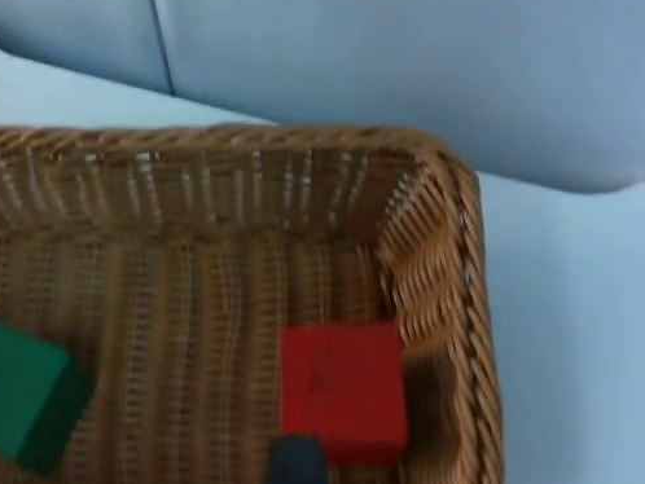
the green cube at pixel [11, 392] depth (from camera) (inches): 13
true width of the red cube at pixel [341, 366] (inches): 2
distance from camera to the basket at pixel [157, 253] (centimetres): 40
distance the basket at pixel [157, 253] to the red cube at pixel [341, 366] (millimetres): 125
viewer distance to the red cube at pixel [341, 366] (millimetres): 318
